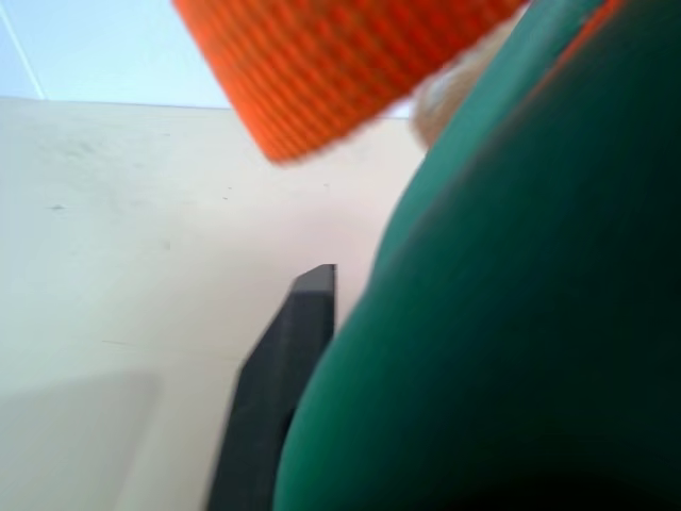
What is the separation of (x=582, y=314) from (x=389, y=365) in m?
0.03

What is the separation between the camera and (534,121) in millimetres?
56

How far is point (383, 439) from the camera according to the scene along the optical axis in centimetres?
6.3

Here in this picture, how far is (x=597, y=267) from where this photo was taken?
5.3 cm

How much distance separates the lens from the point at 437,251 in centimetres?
6.2

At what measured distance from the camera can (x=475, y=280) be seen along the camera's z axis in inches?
2.30

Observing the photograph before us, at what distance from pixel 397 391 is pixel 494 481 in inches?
0.77

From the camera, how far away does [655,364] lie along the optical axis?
2.10 inches

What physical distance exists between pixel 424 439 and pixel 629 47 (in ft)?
0.19

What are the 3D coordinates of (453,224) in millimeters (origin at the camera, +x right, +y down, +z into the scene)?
(17, -4, 61)

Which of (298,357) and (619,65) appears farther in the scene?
(298,357)

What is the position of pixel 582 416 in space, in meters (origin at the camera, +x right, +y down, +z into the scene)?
(0.035, 0.023, 0.058)

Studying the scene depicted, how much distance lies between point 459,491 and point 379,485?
0.039ft

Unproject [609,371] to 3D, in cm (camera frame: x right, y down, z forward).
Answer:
(3.6, 1.5, 5.5)

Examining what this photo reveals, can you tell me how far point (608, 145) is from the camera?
5.1 centimetres

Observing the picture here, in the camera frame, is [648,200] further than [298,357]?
No

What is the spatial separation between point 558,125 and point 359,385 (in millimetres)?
46

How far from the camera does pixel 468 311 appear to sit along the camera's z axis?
59mm

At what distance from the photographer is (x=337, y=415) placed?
2.60 inches

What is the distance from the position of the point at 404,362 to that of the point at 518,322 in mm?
17
